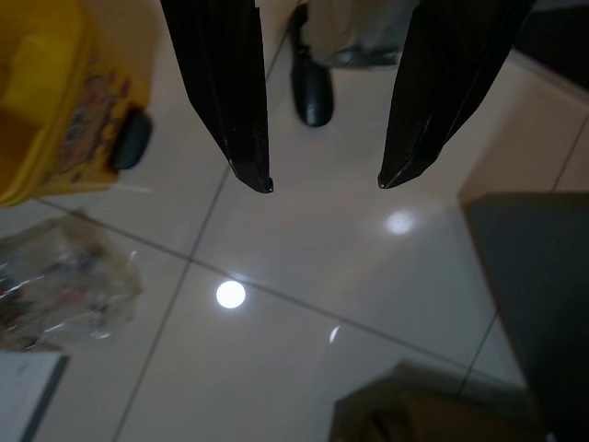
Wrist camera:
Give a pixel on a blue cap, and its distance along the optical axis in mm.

I don't see the blue cap anywhere in the frame.

Looking at this photo, what's the depth of the spot at (x=297, y=67)?

The spot at (x=297, y=67) lies at roughly 574 mm from the camera.

How far off is the plastic bag at (x=64, y=277) from whoever took this picture?

The camera is separated from the plastic bag at (x=64, y=277) by 558 mm.

